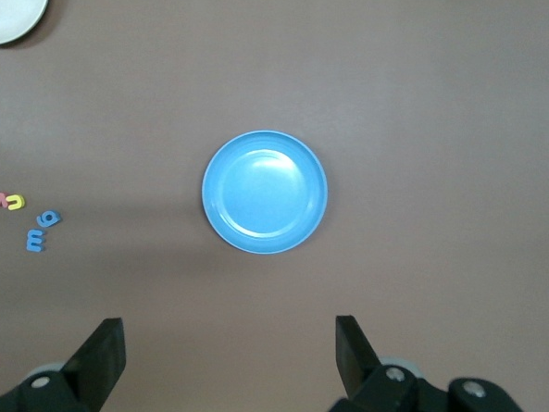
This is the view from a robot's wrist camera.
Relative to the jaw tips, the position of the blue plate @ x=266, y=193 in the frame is higher.
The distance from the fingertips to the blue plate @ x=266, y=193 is 16.8 inches.
